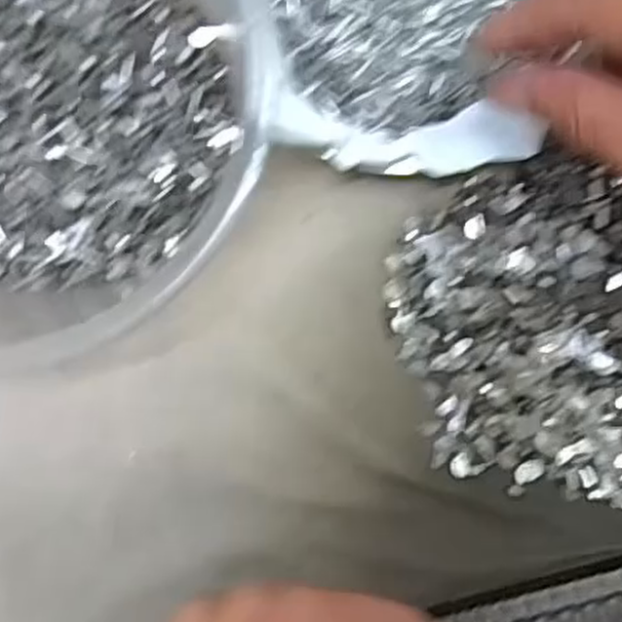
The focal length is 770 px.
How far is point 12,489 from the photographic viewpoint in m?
0.257

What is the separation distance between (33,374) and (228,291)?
66mm

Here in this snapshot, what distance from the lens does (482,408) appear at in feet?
0.815

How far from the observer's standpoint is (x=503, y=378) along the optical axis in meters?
0.246

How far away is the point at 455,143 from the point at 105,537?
16.3cm

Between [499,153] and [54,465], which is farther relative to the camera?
[54,465]

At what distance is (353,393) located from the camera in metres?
0.250

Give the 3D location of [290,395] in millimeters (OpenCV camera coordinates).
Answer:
(-6, 27, 249)

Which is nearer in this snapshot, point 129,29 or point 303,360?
point 129,29

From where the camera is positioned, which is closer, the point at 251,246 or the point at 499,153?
the point at 499,153

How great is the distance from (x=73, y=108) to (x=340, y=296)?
9.9 centimetres

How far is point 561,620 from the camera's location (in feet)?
0.799

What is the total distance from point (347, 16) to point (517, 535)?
17.8 centimetres

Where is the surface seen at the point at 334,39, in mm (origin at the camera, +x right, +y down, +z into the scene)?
(8, -90, 247)

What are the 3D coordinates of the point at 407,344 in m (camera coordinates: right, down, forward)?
(0.031, 0.011, 0.249)

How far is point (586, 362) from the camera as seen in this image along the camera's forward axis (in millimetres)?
240

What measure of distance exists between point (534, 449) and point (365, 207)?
0.314ft

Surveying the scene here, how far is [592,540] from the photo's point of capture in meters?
0.250

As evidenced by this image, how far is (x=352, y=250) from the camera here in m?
0.249

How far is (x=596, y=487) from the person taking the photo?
24.7cm

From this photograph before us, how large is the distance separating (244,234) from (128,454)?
0.254 ft
